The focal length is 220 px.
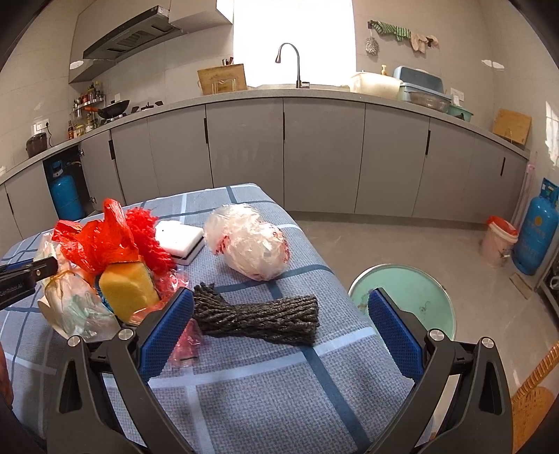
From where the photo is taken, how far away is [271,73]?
51.73 inches

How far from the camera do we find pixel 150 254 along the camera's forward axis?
212 millimetres

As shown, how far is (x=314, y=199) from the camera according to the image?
1.240 m

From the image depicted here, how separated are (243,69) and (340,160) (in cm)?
97.1

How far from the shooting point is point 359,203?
4.002 ft

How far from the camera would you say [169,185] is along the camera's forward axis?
127.3cm

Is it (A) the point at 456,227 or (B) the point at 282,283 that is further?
(A) the point at 456,227

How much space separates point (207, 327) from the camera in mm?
168

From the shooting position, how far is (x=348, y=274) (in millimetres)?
948

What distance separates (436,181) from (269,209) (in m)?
1.224

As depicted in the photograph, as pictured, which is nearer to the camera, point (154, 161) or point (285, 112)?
point (285, 112)

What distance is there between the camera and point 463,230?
3.950 ft

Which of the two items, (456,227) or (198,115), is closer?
(198,115)

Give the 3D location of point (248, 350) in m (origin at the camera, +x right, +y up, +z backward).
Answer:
(-0.028, -0.106, -0.167)

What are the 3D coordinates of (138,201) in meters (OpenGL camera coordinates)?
(-1.059, 0.212, -1.361)

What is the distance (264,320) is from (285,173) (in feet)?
3.538

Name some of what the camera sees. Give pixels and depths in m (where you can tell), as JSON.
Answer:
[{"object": "green bin", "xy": [405, 297], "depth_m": 0.398}, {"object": "wicker chair", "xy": [535, 391]}, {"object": "crumpled clear bag", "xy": [250, 243]}, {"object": "red wrapper", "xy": [185, 346], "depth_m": 0.150}]

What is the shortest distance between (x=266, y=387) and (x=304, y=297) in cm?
8.5
